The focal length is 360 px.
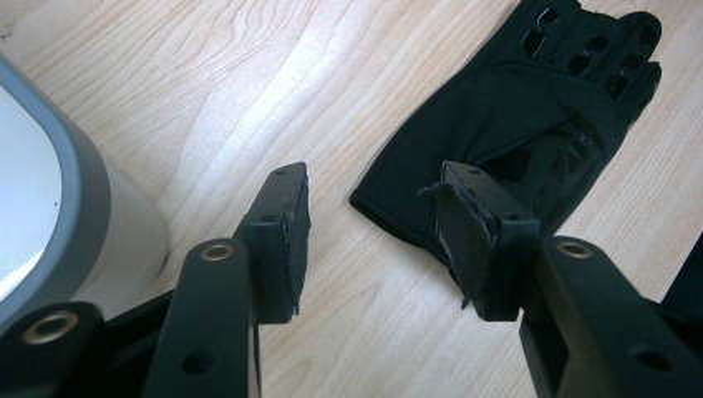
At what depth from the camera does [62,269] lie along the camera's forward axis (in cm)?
8.7

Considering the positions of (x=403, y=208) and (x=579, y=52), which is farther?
(x=579, y=52)

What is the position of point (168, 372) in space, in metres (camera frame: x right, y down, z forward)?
(-0.025, 0.023, 0.048)

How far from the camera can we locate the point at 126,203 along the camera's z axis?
12.8 cm

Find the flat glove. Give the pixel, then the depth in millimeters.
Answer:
(533,108), 197 millimeters

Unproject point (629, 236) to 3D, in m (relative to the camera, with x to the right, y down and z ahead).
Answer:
(0.160, 0.021, 0.205)

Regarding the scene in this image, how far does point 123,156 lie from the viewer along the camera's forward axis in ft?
0.587

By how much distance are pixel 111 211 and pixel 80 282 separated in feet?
0.079

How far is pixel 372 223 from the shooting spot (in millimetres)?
188

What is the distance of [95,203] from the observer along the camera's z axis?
0.094m

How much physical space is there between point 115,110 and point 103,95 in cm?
1.0

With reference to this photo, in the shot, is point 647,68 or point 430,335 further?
point 647,68

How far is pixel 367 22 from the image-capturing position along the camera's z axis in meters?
0.215

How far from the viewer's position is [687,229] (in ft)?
0.691

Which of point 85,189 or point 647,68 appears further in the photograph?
point 647,68

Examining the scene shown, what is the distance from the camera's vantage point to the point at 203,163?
0.183 metres

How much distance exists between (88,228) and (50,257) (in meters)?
0.010

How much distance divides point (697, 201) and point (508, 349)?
6.03 inches
